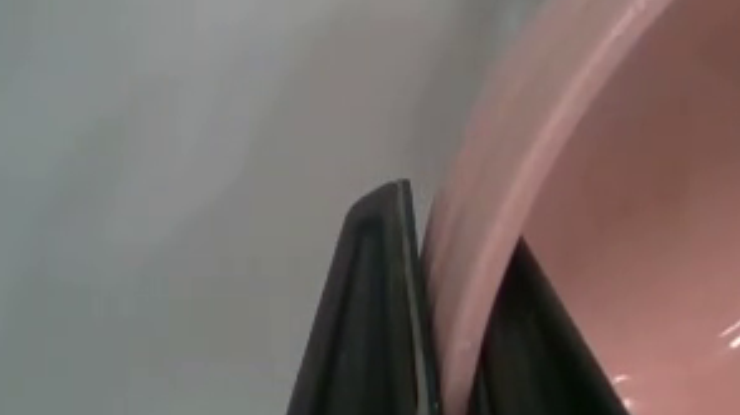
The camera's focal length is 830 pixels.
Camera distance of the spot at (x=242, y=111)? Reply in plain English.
The distance between the lens and the spot at (x=242, y=111) is 14.3 cm.
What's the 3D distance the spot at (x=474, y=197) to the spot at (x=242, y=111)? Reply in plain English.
The Euclidean distance from the spot at (x=474, y=197) to the spot at (x=242, y=111) measures 6.4 cm.
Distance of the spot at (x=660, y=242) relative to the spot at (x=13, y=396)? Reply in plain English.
The Euclidean distance from the spot at (x=13, y=396) to the spot at (x=660, y=242) measures 11.9 cm.
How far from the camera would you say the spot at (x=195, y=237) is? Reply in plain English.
The distance between the lens and the spot at (x=195, y=237) is 14.7 cm.
